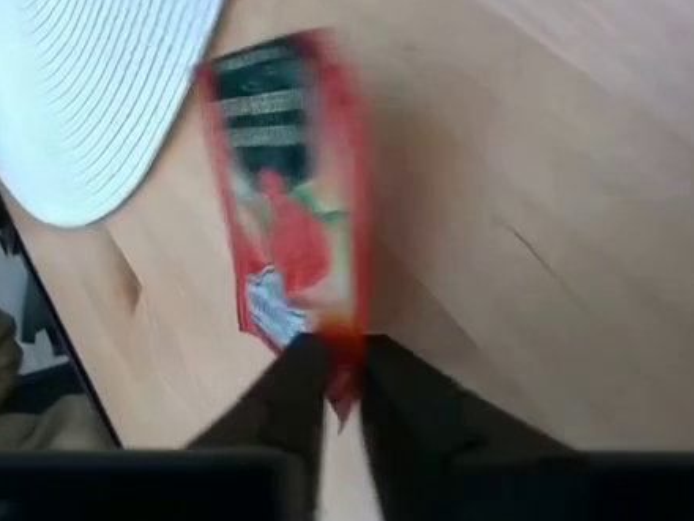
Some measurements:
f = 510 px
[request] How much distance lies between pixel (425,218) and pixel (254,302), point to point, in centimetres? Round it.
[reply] 4 cm
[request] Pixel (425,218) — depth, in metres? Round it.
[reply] 0.09 m
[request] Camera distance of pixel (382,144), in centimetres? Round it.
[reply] 10 cm
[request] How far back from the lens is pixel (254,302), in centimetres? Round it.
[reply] 10 cm
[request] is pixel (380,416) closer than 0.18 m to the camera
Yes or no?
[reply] Yes
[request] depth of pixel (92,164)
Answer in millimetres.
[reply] 167 mm
